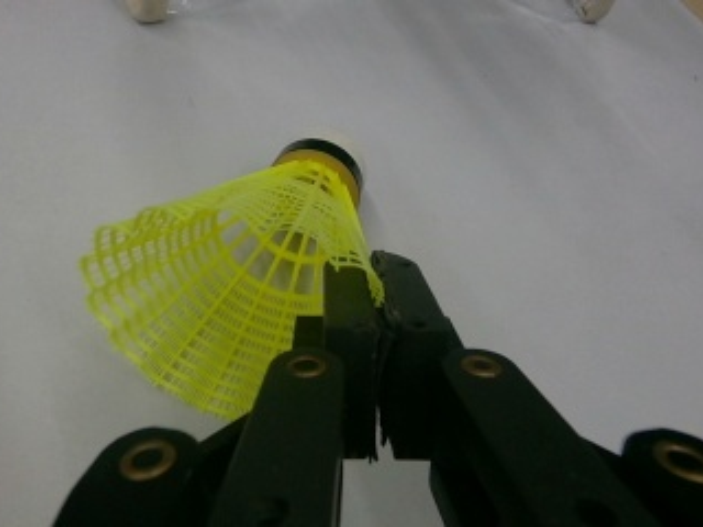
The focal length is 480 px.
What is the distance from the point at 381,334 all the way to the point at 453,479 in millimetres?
24

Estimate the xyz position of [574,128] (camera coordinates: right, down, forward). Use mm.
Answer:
(93, -57, 204)

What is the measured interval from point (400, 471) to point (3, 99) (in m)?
0.158

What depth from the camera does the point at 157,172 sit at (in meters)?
0.142

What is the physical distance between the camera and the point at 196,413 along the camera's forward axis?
0.309ft

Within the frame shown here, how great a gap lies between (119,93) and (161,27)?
37mm

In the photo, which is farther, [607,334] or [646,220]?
[646,220]

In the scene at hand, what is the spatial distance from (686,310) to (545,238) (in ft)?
0.177

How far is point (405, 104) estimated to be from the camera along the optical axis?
185mm

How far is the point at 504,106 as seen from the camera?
199 millimetres

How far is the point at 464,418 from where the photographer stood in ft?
0.206

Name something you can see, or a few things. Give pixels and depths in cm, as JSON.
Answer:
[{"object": "yellow shuttlecock", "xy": [225, 286], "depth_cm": 9.9}]

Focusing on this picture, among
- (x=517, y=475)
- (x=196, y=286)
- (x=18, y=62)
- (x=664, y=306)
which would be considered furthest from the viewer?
(x=664, y=306)

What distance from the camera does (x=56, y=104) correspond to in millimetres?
144

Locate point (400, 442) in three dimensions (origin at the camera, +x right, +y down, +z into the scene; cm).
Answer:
(0.8, 2.9, 7.9)

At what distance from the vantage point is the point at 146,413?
0.109 metres

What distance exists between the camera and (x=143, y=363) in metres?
0.100

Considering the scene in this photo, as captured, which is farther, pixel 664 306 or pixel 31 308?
pixel 664 306
